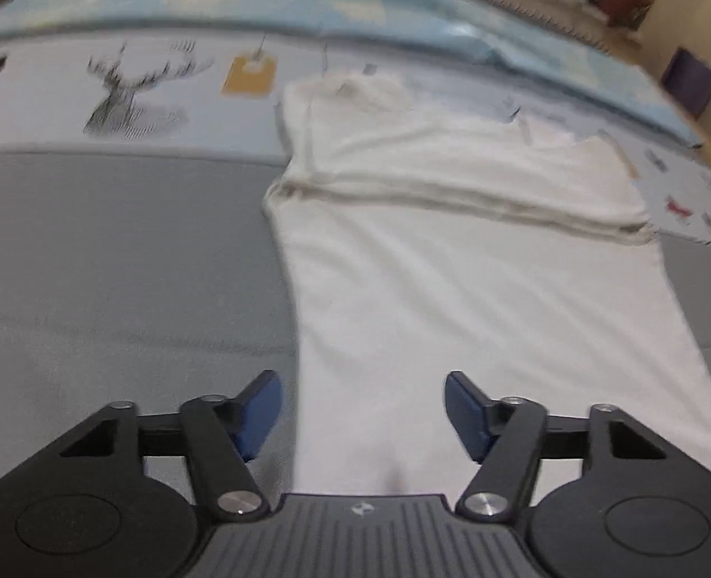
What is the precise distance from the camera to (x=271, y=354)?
26.9cm

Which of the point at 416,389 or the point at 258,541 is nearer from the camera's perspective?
the point at 258,541

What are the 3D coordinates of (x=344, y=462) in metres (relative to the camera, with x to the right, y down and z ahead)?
(-0.007, 0.102, 0.235)

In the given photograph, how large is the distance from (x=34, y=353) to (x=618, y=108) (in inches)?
43.45

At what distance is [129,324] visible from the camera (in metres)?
0.26

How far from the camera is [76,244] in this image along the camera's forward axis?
0.28 metres

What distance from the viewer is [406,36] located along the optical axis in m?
0.65

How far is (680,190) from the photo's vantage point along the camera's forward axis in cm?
63.8

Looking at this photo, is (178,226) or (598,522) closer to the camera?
(598,522)

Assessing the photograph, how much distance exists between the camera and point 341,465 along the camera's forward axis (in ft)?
0.77

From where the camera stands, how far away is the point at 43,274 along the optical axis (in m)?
0.26

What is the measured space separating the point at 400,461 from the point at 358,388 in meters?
0.05

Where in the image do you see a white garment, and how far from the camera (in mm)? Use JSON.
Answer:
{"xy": [467, 285], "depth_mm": 340}

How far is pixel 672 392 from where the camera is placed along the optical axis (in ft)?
1.06

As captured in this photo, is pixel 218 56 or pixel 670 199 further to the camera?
pixel 670 199

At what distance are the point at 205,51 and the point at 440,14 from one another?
1.692 feet

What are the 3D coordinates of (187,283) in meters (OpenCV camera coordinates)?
(-0.120, -0.004, 0.285)

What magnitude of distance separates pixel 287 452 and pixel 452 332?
149mm
